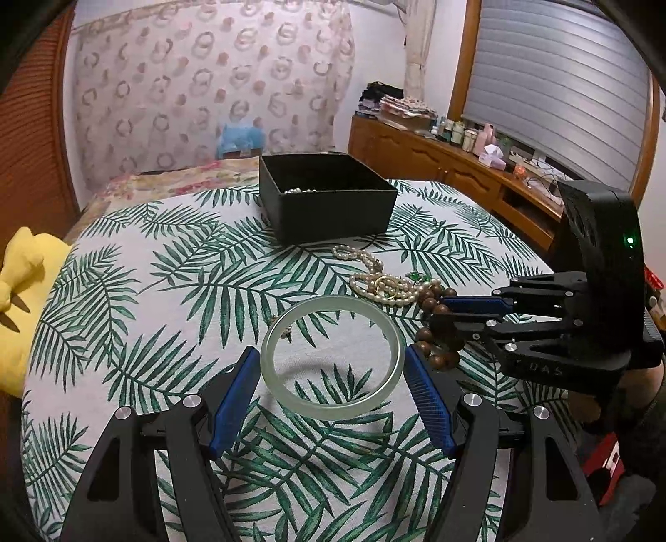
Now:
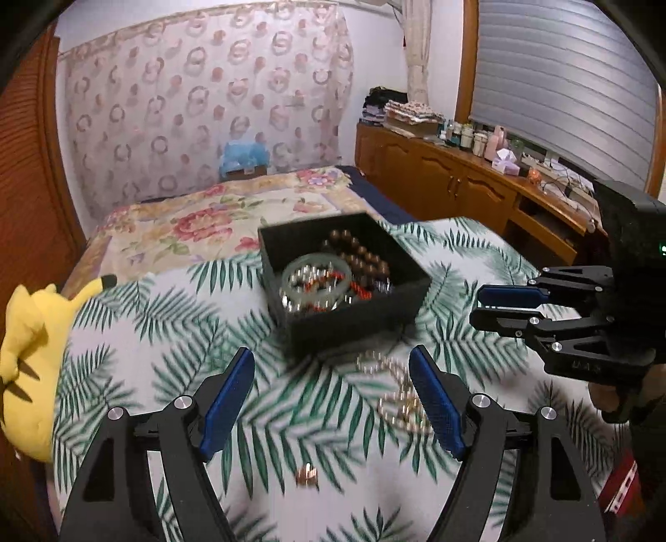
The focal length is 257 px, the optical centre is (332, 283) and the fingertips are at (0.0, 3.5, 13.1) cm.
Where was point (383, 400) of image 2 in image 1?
[355, 277]
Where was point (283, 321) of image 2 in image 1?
[273, 220]
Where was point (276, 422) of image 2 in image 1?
[258, 285]
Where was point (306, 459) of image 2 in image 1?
[281, 312]
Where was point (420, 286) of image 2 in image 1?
[388, 191]
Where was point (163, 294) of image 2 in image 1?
[170, 209]
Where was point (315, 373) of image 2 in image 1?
[296, 255]
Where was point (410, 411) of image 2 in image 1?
[379, 289]
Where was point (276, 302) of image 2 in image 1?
[268, 211]
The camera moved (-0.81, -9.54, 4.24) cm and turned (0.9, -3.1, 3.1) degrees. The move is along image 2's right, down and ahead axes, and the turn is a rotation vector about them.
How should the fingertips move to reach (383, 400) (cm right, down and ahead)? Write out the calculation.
Same point in image 1: (355, 277)
Lens distortion: too large to triangulate
Estimated depth ≈ 18.6 cm
Right of the camera ≈ 4.1 cm
Down from the camera ≈ 9.3 cm
From the fingertips = (right, down, depth) - fingertips = (4.1, 9.3, 18.6) - (0.0, 3.5, 13.1) = (4.1, 5.8, 5.5) cm
Between the fingers? no
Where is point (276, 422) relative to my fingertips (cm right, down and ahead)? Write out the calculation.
Same point in image 1: (258, 285)
Lens distortion: too large to triangulate
Estimated depth ≈ 16.8 cm
Right of the camera ≈ -4.2 cm
Down from the camera ≈ 10.3 cm
From the fingertips = (right, down, depth) - fingertips = (-4.2, 10.3, 16.8) - (0.0, 3.5, 13.1) = (-4.2, 6.8, 3.7) cm
Between the fingers? no
